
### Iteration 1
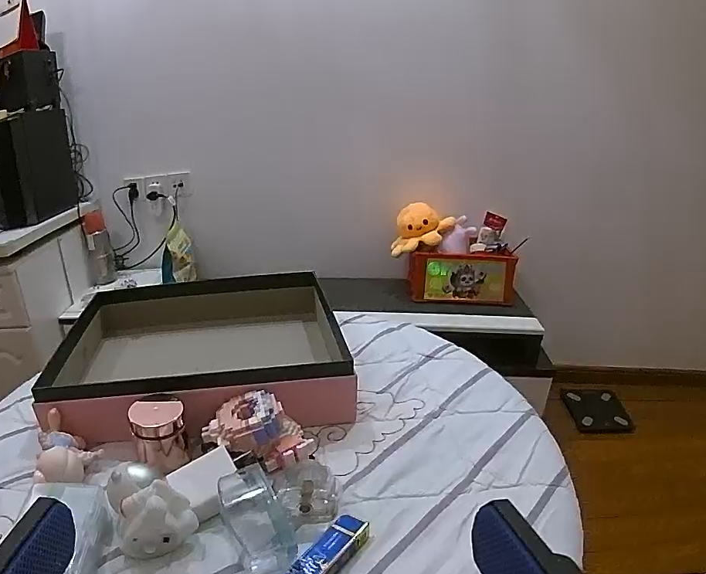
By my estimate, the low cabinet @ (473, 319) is 135.9 centimeters from the camera.
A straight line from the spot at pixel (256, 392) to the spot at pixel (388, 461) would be 11.8 centimeters long.

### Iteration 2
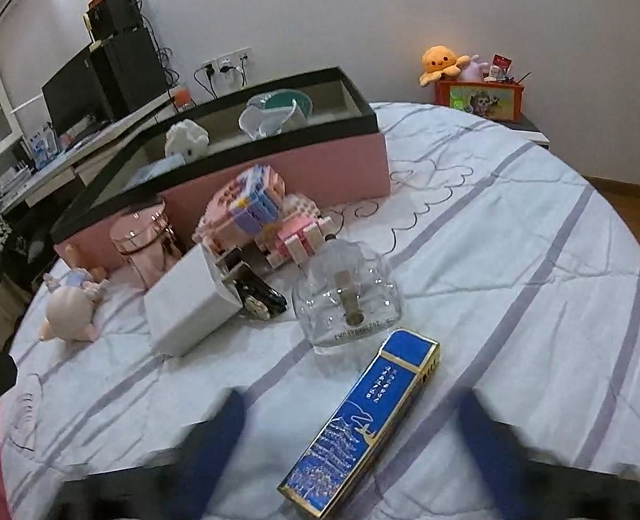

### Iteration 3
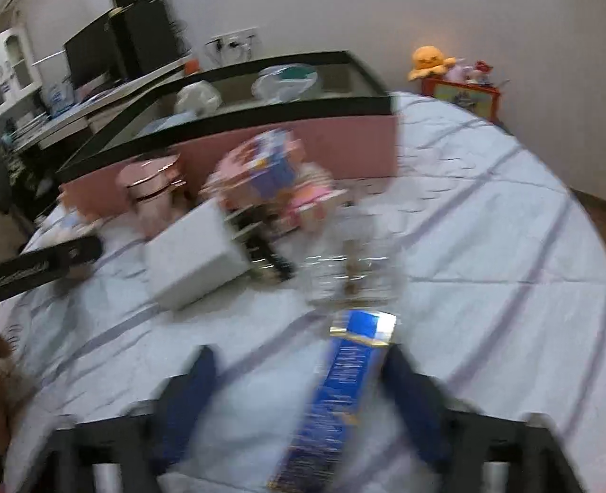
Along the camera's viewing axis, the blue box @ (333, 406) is 8.6 centimeters out.

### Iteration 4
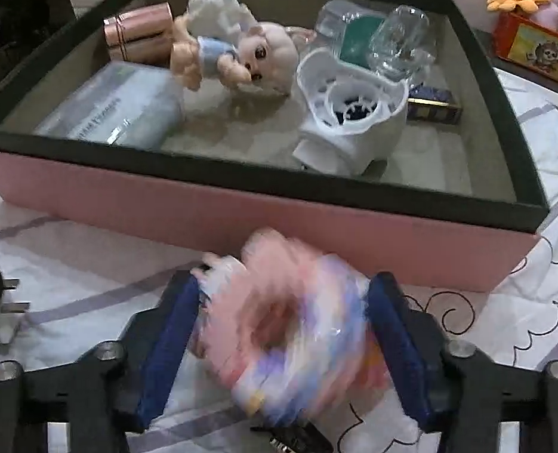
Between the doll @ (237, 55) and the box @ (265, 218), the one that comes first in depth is the box.

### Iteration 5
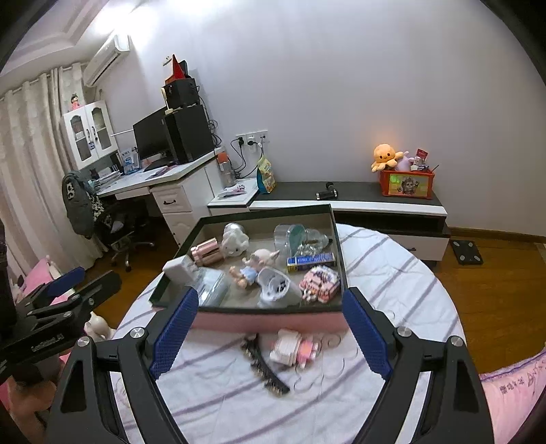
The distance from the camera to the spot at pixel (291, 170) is 142.9 centimeters.
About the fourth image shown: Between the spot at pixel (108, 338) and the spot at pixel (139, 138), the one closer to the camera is the spot at pixel (108, 338).
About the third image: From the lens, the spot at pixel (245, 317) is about 13.3 centimeters away.

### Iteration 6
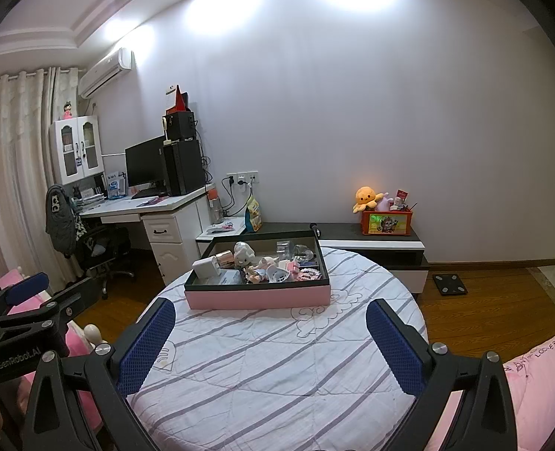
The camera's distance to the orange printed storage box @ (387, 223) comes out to 132.3 centimeters.
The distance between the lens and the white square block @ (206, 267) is 46.3 centimeters.
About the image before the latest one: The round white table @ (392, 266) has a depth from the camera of 29.9 centimeters.
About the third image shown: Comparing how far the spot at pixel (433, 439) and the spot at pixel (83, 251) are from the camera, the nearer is the spot at pixel (433, 439).
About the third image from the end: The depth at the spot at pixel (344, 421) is 12.5 centimeters.
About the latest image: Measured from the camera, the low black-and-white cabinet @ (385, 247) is 122.1 centimeters away.
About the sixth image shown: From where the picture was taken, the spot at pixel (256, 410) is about 22.0 centimeters away.
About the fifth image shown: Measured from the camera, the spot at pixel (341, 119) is 110.2 centimeters away.
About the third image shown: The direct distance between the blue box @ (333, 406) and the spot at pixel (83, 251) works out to 18.8 centimeters.
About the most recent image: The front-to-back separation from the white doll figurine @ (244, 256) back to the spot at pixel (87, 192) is 133.6 centimeters.
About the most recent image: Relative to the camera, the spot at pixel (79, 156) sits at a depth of 165.6 centimeters.
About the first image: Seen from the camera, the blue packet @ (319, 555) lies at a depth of 25.5 centimeters.
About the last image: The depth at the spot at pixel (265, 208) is 172.2 centimeters.
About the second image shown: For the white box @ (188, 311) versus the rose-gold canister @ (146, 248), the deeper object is the rose-gold canister.
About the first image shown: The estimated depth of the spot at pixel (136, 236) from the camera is 158.9 centimeters.
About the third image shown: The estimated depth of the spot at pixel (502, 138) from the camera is 23.6 centimeters.
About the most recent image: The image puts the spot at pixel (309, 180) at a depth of 156.8 centimeters.
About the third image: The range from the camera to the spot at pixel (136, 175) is 15.7 centimeters.
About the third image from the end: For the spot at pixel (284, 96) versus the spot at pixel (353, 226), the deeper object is the spot at pixel (284, 96).
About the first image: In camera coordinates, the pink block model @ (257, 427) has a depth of 32.9 centimeters.
